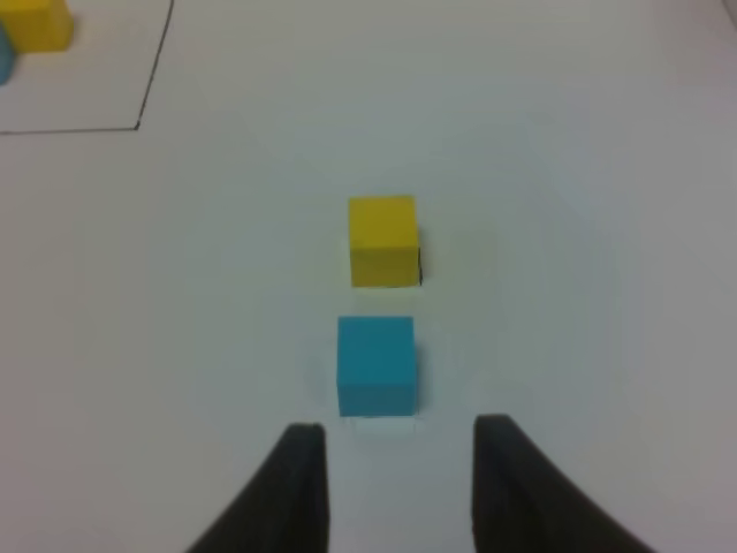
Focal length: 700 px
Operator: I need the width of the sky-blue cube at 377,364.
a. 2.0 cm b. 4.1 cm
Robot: b
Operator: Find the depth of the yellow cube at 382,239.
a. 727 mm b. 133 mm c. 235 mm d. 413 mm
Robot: d
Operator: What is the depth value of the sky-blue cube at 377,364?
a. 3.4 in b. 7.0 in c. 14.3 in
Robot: c
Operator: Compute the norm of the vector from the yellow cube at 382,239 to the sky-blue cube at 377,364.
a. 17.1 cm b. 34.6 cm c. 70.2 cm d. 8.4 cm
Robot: d
